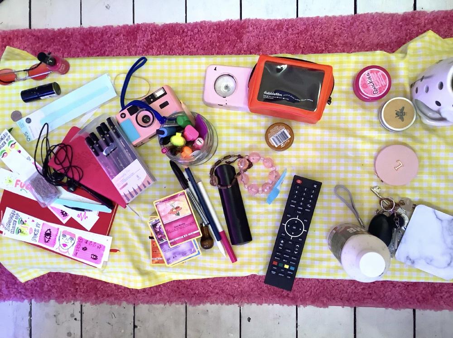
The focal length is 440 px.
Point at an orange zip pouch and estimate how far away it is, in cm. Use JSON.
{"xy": [290, 89], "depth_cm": 71.3}
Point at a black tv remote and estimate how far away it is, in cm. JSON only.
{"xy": [292, 233], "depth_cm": 77.6}
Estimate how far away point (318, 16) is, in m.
1.019
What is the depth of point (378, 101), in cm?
77.7
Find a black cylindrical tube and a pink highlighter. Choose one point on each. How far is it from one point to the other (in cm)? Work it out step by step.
Black cylindrical tube: pixel (233, 206), depth ~ 78.5 cm
Pink highlighter: pixel (217, 224), depth ~ 80.0 cm
Difference in the image plane ~ 4.5 cm
Depth difference = 80.0 - 78.5 = 1.5 cm
Distance = sqrt(difference in the image plane**2 + depth difference**2) = sqrt(4.5**2 + 1.5**2) = 4.7 cm
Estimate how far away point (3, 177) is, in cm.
83.7
